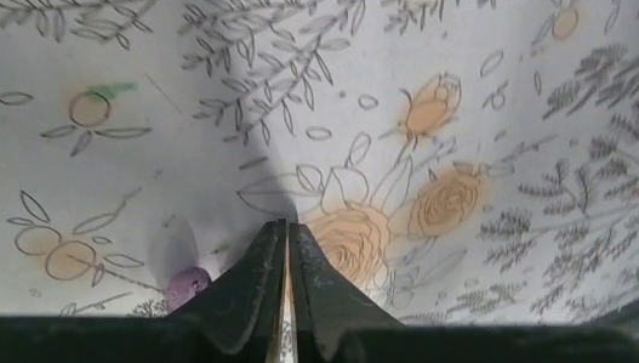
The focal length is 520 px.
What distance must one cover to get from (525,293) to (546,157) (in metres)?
0.073

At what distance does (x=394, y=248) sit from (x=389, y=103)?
5.5 centimetres

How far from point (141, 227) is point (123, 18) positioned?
0.176 ft

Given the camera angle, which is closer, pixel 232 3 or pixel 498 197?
pixel 232 3

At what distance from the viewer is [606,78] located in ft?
0.571

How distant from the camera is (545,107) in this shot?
0.556ft

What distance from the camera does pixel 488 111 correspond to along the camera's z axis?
0.160 m

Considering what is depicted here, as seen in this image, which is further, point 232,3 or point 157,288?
point 157,288

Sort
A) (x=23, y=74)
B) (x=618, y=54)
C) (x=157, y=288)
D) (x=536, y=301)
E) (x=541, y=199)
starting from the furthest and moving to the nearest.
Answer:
1. (x=536, y=301)
2. (x=541, y=199)
3. (x=618, y=54)
4. (x=157, y=288)
5. (x=23, y=74)

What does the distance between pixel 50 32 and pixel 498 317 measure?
0.206 m

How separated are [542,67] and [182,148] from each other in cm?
11.0

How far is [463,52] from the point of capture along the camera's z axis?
5.66 inches

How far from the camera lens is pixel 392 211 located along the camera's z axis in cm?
16.7

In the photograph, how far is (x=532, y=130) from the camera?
173mm

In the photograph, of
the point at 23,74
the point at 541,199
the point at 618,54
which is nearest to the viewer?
the point at 23,74

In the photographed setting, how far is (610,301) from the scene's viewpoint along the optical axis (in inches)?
10.56

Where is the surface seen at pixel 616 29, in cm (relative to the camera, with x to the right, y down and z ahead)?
(9.1, -4.7, 16.3)

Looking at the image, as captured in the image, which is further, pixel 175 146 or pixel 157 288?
pixel 157 288

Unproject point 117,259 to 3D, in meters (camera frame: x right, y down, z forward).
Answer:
(-0.053, 0.020, 0.134)

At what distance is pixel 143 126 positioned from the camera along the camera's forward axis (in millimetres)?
117

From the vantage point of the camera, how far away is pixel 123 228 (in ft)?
0.426

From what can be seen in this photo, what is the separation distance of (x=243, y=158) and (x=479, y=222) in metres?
0.096

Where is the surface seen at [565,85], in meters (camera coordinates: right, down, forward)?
(0.078, -0.030, 0.168)
